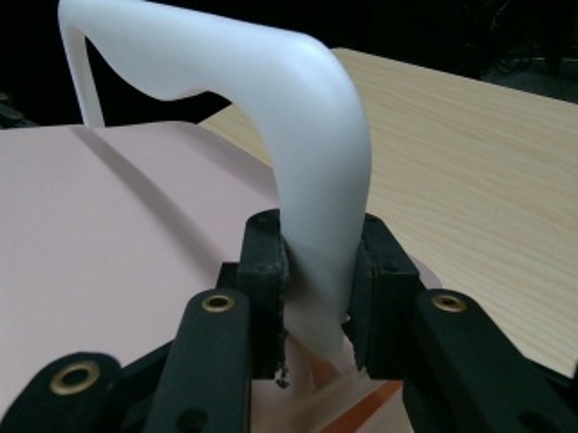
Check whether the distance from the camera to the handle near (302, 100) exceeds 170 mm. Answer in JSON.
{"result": false}
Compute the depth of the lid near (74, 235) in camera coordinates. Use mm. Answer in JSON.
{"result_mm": 146}
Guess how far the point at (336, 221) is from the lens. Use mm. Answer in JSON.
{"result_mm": 82}
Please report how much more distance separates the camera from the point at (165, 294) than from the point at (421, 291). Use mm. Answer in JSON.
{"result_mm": 36}
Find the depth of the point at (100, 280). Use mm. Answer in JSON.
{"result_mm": 118}
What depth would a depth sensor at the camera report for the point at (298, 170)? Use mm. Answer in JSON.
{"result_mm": 78}
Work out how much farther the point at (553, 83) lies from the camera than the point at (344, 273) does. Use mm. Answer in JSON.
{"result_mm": 1453}
